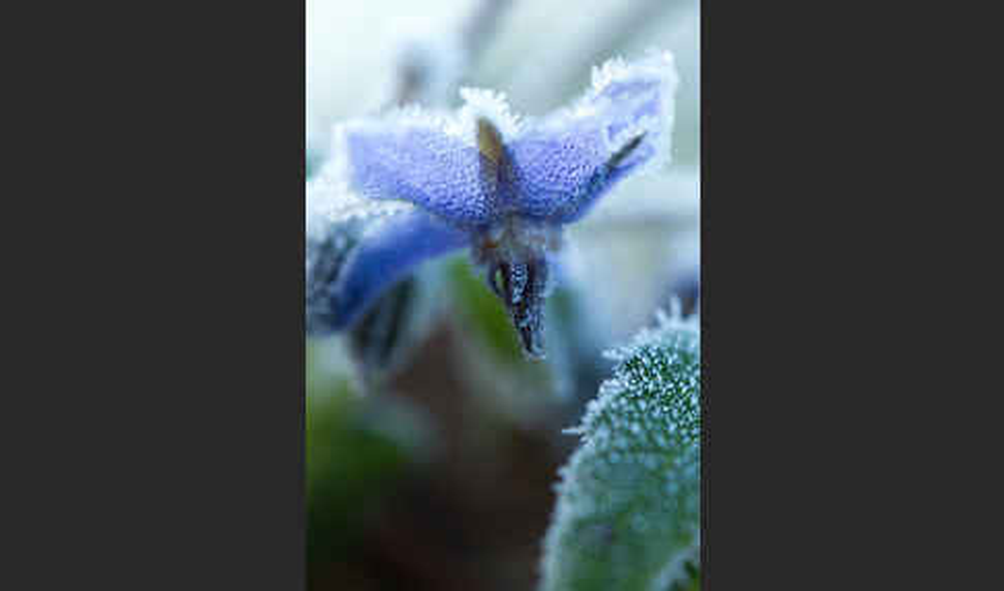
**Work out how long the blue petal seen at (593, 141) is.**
My estimate is 0.013 meters.

